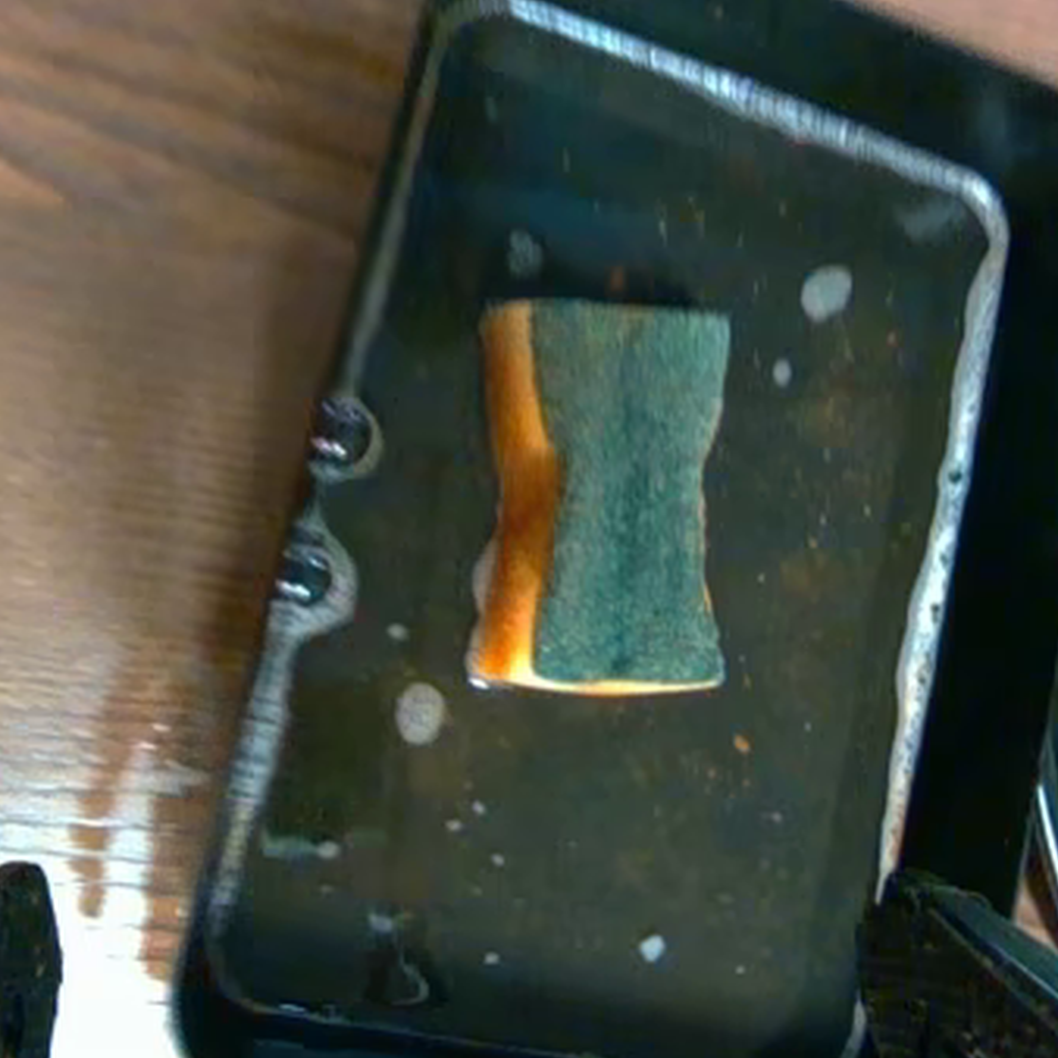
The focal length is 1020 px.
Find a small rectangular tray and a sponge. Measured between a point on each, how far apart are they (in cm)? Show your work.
Small rectangular tray: pixel (561, 887), depth ≈ 24.8 cm
Sponge: pixel (602, 374), depth ≈ 23.2 cm
Difference across the image ≈ 12.3 cm
Depth difference = 24.8 - 23.2 = 1.6 cm
Straight-line distance = √(difference across the image² + depth difference²) = √(12.3² + 1.6²) = 12.4 cm
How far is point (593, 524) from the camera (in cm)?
23.0
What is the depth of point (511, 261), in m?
0.253
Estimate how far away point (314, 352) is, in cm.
24.4
